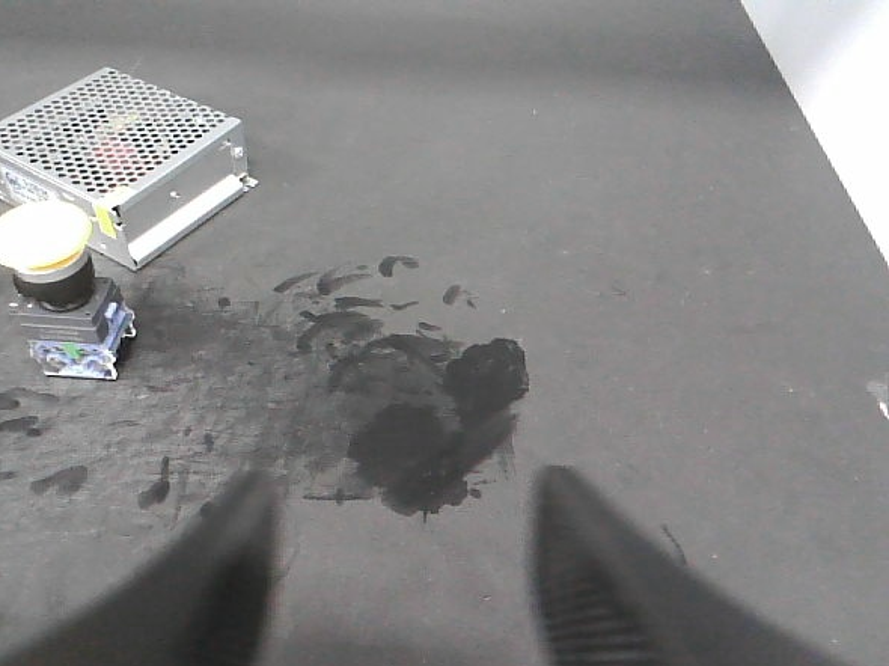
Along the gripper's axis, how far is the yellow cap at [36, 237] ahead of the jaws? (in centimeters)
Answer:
19.1 centimeters.
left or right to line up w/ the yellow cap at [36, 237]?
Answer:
Left.
